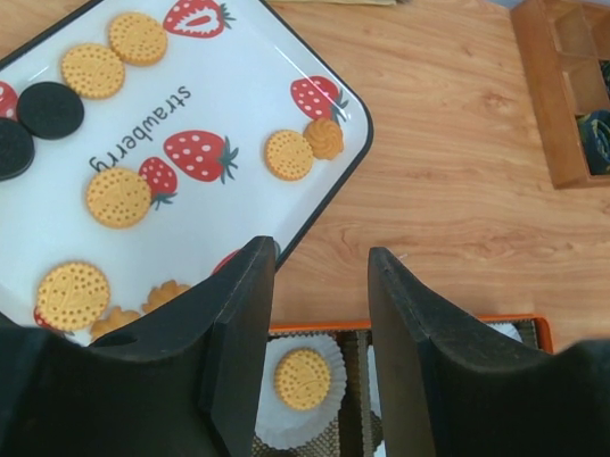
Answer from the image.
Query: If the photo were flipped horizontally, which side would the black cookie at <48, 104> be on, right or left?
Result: right
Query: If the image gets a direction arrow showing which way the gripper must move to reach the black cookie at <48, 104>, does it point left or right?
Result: left
